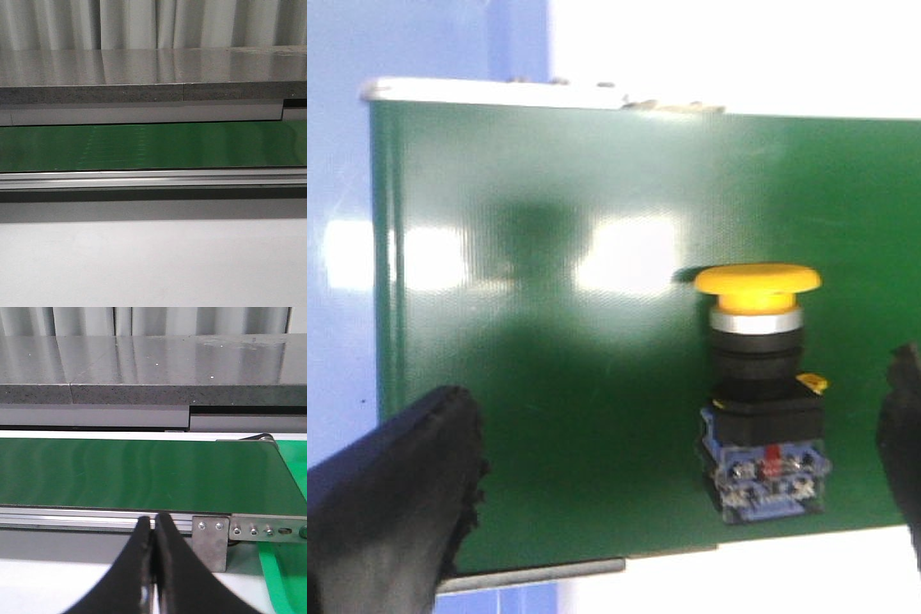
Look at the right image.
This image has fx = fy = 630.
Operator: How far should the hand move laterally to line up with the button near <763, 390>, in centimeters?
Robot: 2.5 cm to the right
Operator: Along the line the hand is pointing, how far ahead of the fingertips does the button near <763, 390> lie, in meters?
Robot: about 0.068 m
